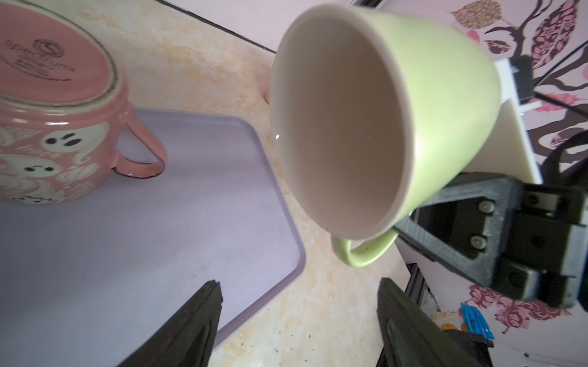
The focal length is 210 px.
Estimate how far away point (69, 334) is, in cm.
15.4
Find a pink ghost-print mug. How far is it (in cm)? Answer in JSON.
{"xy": [54, 105], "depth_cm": 11.2}
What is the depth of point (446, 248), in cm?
13.0
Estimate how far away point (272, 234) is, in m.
0.324
